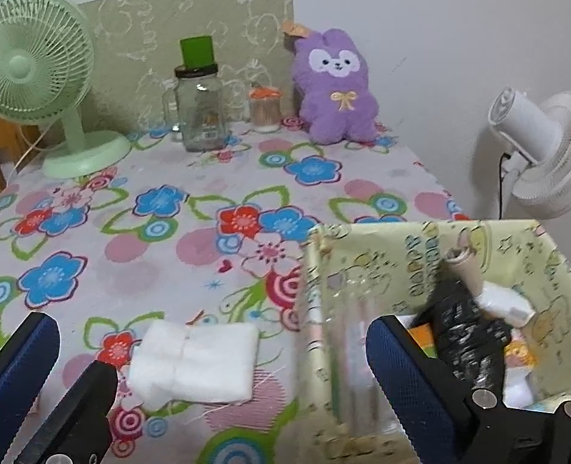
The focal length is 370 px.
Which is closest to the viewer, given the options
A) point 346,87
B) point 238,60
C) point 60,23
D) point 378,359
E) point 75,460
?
point 75,460

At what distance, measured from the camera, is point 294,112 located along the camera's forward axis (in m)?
0.729

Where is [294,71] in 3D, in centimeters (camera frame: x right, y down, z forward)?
(2.4, -28.0, 61.6)

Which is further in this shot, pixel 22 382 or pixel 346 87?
pixel 346 87

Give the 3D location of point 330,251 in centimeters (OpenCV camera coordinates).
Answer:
(3.0, 1.3, 25.1)

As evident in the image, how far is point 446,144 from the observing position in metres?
0.810

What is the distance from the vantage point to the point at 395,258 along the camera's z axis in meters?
0.263

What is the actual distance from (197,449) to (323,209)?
30.9 centimetres

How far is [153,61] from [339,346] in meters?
0.632

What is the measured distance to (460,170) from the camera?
2.809 feet

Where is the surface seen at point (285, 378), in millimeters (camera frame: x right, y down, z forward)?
(3, 110, 269)

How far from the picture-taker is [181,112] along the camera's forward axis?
559 mm

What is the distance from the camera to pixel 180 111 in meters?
0.559

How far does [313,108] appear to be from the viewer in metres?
0.600

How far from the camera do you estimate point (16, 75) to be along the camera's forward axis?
38.7 centimetres

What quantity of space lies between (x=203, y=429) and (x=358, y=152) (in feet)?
1.552

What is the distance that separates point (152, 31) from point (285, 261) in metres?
0.517

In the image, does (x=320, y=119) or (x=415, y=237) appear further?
(x=320, y=119)

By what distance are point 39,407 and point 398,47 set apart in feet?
2.635

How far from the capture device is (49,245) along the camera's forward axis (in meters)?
0.396

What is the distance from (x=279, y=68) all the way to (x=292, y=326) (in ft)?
1.750

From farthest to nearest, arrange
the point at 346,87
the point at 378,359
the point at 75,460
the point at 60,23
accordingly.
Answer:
the point at 346,87
the point at 60,23
the point at 378,359
the point at 75,460

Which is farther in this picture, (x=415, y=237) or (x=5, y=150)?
(x=5, y=150)
